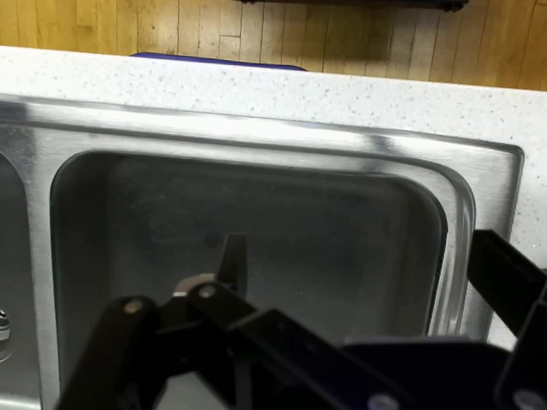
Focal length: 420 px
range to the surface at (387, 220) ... 477 millimeters
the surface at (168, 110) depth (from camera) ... 356 millimeters
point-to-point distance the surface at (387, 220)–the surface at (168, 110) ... 269 millimeters
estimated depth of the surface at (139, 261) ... 519 millimeters
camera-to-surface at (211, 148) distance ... 363 millimeters
